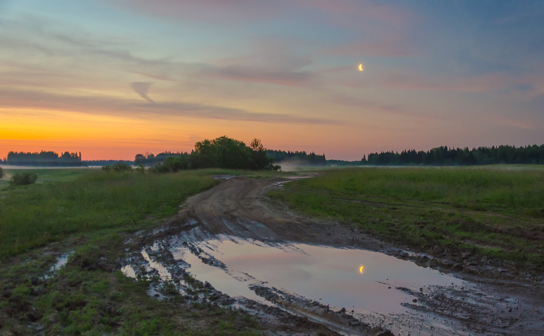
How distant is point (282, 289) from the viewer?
615 centimetres

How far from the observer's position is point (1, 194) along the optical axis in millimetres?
21312

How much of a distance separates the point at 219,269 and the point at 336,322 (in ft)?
10.5

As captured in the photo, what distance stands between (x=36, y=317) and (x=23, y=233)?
6082 millimetres

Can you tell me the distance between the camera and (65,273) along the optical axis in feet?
21.6

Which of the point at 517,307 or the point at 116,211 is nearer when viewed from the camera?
the point at 517,307

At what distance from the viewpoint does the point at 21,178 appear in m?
33.4

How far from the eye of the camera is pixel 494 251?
8.08 meters

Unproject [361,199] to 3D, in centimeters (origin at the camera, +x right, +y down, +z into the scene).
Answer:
(459, 162, 1788)

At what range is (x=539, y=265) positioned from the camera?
23.3ft

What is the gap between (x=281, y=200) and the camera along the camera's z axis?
18562mm

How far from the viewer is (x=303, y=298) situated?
18.7ft

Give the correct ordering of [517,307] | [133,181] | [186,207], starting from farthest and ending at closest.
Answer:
[133,181] → [186,207] → [517,307]

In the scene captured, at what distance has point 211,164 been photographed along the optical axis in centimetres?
6384

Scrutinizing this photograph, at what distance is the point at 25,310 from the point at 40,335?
2.80ft

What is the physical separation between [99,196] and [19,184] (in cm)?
2270

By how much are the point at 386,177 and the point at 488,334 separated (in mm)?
20526

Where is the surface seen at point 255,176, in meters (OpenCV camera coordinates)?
(-2.09, 1.00, 43.12)

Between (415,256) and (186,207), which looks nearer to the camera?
(415,256)

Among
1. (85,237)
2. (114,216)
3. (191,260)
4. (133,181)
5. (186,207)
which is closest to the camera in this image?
(191,260)

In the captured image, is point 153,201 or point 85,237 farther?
point 153,201

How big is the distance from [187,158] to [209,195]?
3847 centimetres

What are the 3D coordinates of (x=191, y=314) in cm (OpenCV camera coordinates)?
(-113, 205, 489)
